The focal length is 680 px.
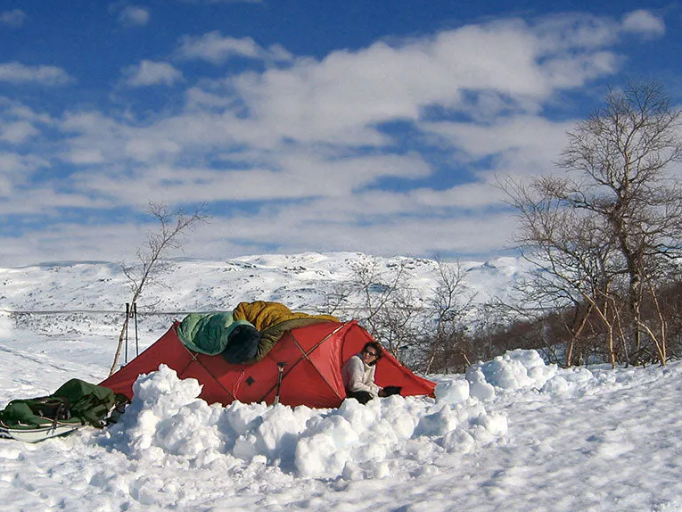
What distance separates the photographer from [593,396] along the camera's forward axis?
29.0 ft

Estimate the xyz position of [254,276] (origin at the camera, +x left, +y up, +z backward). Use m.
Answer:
(7.93, -1.84, -61.85)

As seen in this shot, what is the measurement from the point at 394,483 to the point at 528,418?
2797mm

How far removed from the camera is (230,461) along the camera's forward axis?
5.98m

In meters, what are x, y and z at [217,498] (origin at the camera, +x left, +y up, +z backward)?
(0.95, -1.87, -5.26)

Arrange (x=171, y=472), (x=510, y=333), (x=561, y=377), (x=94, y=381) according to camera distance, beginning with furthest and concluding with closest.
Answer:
1. (x=510, y=333)
2. (x=94, y=381)
3. (x=561, y=377)
4. (x=171, y=472)

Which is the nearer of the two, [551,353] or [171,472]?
[171,472]

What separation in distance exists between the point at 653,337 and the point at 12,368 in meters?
14.3

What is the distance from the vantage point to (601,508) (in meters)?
4.82

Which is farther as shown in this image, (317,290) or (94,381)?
(317,290)

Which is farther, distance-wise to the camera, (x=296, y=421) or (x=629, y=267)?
(x=629, y=267)

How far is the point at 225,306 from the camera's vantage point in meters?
46.6

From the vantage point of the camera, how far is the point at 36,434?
673 cm

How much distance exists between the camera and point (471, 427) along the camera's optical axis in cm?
660

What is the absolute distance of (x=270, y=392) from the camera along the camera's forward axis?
8506 millimetres

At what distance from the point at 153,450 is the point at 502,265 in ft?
227

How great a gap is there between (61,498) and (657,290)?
68.2 feet

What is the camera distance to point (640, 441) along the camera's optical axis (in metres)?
6.49

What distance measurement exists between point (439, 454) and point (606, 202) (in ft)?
50.2

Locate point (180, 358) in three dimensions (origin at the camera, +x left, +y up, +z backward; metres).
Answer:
(2.12, -1.35, -8.92)

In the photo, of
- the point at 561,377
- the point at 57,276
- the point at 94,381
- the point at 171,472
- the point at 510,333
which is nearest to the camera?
the point at 171,472

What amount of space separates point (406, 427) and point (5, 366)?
41.4ft

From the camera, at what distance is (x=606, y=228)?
18.0m
